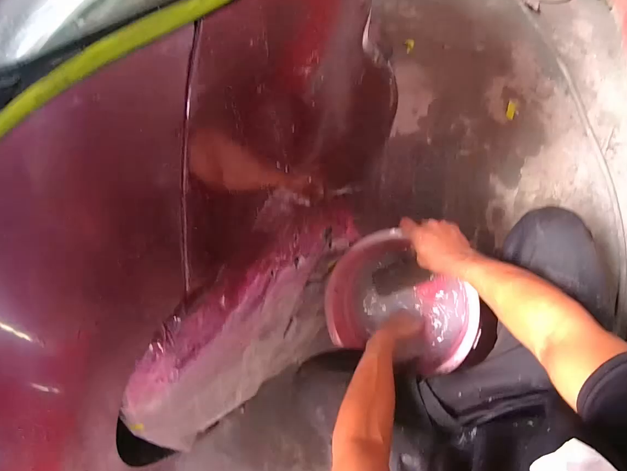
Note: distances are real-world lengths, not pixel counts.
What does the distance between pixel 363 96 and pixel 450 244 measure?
0.876 ft

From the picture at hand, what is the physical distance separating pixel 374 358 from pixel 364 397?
8.2 cm

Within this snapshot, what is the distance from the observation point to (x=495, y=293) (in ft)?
1.163

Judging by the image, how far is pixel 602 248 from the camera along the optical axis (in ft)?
1.811

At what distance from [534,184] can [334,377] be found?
609 mm

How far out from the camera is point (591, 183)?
1.921ft

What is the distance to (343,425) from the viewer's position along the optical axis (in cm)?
38.4

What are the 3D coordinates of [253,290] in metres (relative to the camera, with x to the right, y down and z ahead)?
(-0.078, 0.068, 0.425)

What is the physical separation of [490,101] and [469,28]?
0.268 metres

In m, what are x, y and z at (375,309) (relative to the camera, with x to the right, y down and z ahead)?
(0.121, 0.147, 0.645)

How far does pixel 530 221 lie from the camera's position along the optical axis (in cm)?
39.9

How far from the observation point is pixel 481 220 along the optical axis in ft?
2.270

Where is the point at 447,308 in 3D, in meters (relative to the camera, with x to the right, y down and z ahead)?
(0.248, 0.136, 0.580)

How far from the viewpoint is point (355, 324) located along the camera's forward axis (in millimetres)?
657

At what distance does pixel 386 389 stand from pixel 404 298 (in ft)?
0.733

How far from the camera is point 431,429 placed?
0.416 m

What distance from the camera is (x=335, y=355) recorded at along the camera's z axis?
0.565 metres
